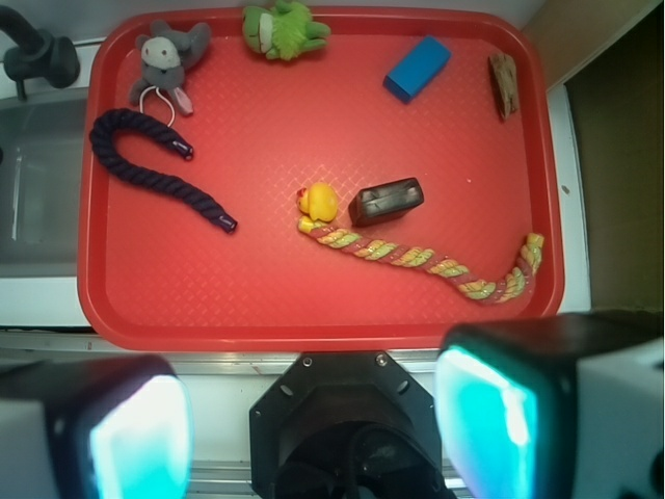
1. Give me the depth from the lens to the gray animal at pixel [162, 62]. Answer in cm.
27.7 cm
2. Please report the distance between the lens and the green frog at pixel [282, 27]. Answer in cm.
28.5 cm
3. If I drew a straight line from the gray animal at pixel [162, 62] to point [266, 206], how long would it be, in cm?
14.8 cm
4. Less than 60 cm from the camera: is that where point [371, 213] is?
Yes
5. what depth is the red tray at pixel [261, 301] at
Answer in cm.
29.4 cm
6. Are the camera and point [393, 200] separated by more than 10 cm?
Yes
